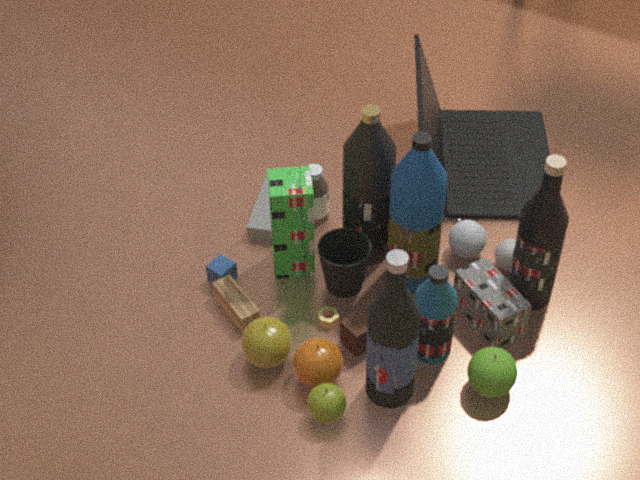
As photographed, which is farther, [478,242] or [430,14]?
[430,14]

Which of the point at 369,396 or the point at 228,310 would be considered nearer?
the point at 369,396

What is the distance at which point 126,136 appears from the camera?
198.0 cm

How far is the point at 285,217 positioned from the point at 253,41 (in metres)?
0.754

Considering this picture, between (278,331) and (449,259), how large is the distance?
37.4 centimetres

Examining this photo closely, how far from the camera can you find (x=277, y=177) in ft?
5.210

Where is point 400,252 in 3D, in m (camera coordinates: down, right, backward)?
(0.017, 0.110, -1.324)

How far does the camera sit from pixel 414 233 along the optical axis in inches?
61.61

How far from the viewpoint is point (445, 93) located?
2.066 metres

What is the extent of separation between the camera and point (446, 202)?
1.792m

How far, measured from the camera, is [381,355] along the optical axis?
141.7 cm

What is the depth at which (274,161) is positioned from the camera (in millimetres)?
1919

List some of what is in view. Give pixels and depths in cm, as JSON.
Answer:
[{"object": "laptop", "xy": [482, 152], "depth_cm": 191.1}, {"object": "cube", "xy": [221, 268], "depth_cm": 166.6}]

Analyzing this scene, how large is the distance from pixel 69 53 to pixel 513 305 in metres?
1.207

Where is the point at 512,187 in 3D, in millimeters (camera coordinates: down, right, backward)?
(-100, 365, -1839)

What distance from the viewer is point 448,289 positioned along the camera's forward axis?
4.817 feet

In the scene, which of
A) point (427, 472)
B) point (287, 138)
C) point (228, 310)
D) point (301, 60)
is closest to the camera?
point (427, 472)

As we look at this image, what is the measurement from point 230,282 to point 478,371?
1.467 ft
